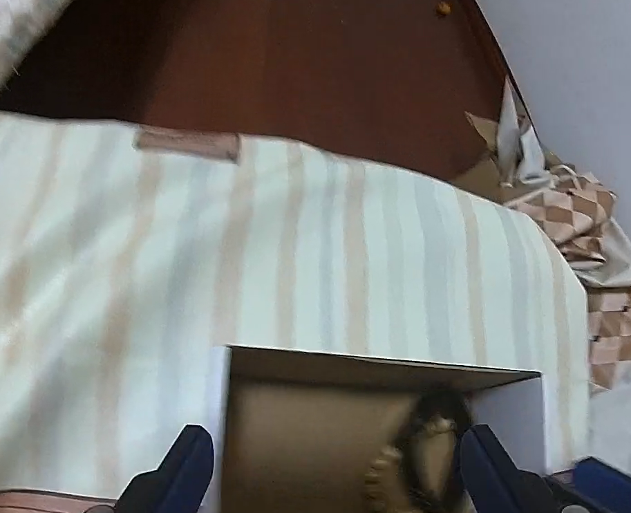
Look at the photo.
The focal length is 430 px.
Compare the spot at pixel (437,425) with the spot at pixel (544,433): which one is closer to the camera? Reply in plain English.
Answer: The nearer one is the spot at pixel (544,433).
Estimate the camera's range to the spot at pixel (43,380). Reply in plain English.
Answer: About 182 mm.
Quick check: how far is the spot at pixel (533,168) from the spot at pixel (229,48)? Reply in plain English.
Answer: That's roughly 760 mm.
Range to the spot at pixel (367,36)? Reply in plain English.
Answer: Somewhere near 1139 mm.
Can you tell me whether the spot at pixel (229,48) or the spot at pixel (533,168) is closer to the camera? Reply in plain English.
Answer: The spot at pixel (533,168) is closer.
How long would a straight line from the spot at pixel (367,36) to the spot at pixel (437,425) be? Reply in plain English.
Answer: Around 1180 mm, point to point.
